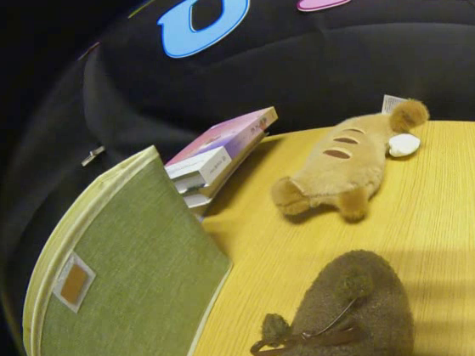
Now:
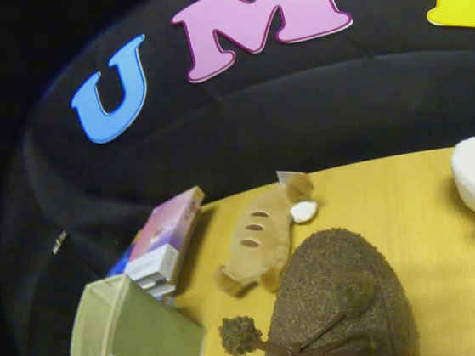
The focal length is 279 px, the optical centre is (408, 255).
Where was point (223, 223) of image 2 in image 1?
[294, 147]
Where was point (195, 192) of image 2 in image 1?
[269, 111]
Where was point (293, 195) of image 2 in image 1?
[398, 123]
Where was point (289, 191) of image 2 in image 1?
[394, 118]
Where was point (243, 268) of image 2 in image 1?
[319, 180]
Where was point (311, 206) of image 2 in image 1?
[414, 141]
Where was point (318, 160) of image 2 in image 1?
hidden
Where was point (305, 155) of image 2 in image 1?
hidden
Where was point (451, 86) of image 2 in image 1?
out of view
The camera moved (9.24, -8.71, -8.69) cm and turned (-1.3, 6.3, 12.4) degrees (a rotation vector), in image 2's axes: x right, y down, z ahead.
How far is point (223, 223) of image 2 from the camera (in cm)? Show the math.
Match in image 1: (294, 147)
Lens distortion: too large to triangulate
Depth ≈ 50.4 cm
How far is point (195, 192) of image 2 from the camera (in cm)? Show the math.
Match in image 1: (269, 111)
Lens distortion: too large to triangulate
Depth ≈ 44.6 cm
